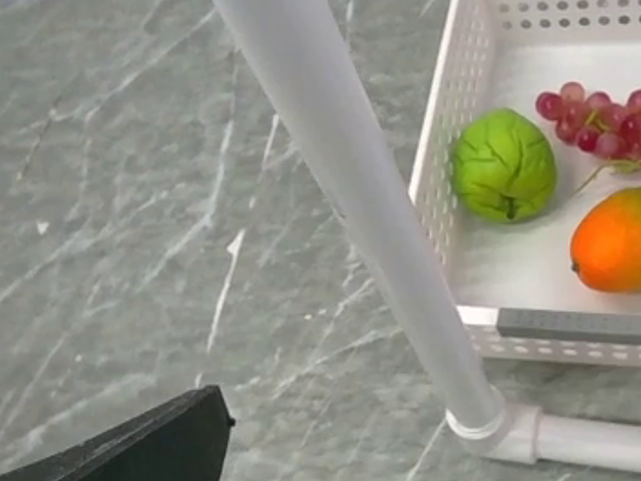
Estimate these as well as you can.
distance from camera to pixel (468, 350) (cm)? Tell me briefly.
Looks like 35.3 centimetres.
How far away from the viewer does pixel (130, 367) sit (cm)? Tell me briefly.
Looks like 58.5 centimetres.
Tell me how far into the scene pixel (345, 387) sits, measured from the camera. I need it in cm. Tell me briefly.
Roughly 51.4 centimetres.
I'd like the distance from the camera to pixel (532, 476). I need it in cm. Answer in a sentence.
It's 43.8 centimetres away.
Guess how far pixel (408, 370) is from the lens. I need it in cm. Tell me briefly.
Somewhere near 50.4 centimetres.
